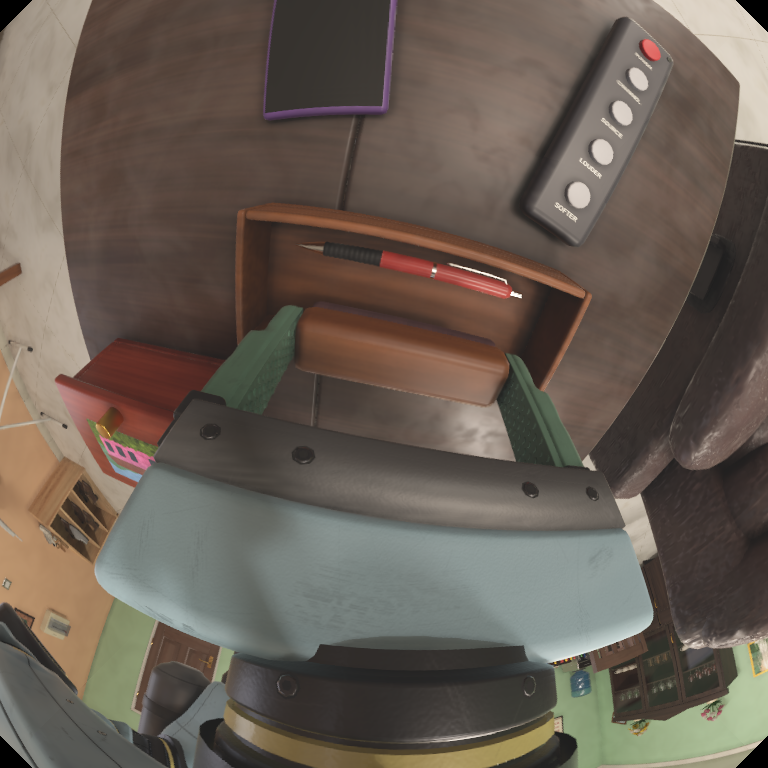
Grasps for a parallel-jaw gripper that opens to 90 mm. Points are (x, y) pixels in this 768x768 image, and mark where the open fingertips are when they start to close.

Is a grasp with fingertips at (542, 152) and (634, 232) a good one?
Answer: No

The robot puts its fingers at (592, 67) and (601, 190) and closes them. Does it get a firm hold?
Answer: No

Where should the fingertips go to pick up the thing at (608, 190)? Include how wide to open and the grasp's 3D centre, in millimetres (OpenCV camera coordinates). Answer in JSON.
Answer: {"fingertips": [[558, 85], [639, 155]], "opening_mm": 69, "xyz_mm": [131, -158, 106]}

